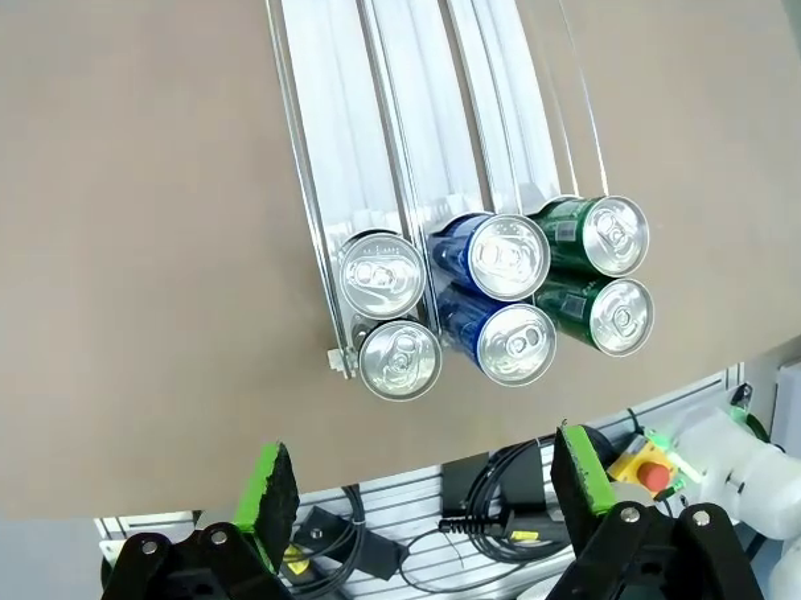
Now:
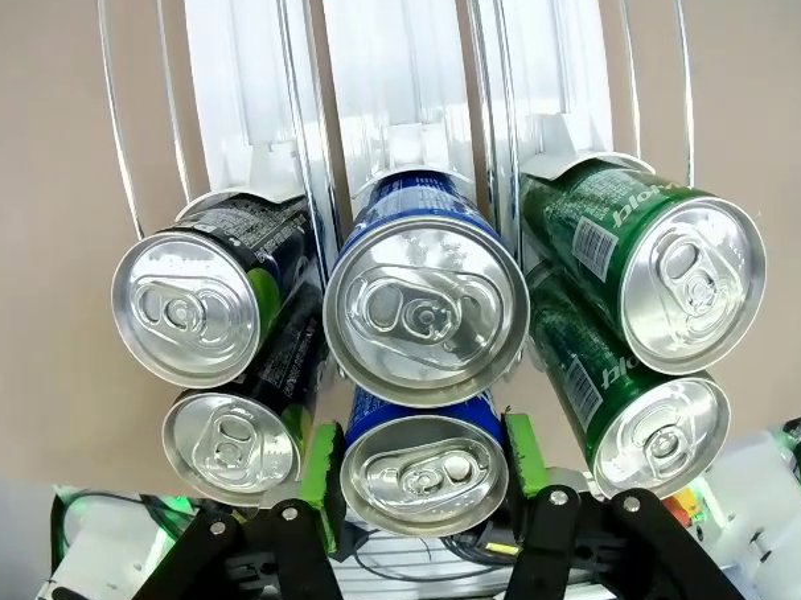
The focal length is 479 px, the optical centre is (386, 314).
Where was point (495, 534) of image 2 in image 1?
[519, 523]
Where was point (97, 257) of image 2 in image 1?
[224, 296]
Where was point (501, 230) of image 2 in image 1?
hidden
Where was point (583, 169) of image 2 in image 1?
[550, 207]
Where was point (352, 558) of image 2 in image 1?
[398, 576]
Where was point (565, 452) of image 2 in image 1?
[564, 409]
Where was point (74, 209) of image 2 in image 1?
[206, 260]
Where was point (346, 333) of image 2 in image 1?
[476, 268]
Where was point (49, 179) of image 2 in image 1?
[183, 237]
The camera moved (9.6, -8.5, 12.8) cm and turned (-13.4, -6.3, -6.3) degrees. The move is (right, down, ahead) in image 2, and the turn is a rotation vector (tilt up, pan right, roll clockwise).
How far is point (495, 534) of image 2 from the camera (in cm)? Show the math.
Same point in image 1: (519, 523)
Lens distortion: too large to triangulate
Depth by eye: about 48.2 cm
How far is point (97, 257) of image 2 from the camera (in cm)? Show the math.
Same point in image 1: (224, 296)
Lens distortion: too large to triangulate
Depth by eye: about 26.3 cm
